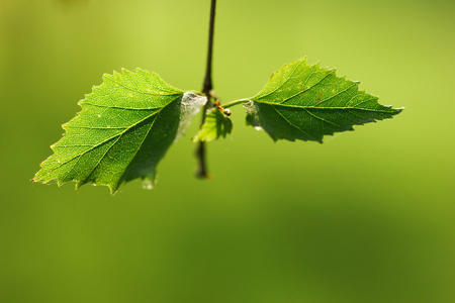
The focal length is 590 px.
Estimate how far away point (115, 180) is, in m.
0.131
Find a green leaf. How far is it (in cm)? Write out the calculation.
Position in the image: (120, 131)
Edges: (33, 180), (191, 93)
Size in the image = √((191 - 33)² + (180 - 93)²) = 180 px
Actual size ≈ 4.0 cm
Depth = focal length · actual size / size in the image = 590 · 4.0 / 180 = 13.1 cm
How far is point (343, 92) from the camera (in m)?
0.129
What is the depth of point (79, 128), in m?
0.129
